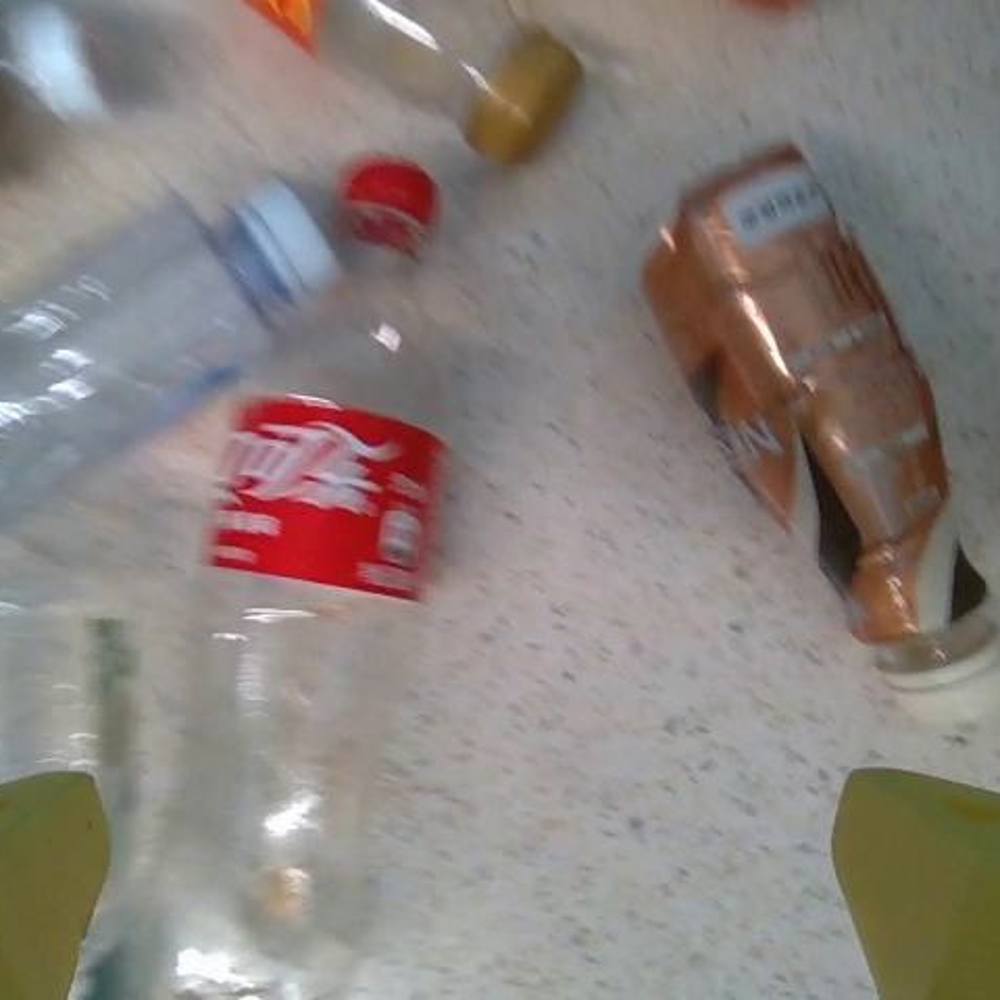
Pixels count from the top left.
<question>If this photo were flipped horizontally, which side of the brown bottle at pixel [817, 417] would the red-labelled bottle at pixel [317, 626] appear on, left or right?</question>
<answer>Right.</answer>
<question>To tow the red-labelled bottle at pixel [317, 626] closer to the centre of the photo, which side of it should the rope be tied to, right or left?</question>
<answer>Right.</answer>
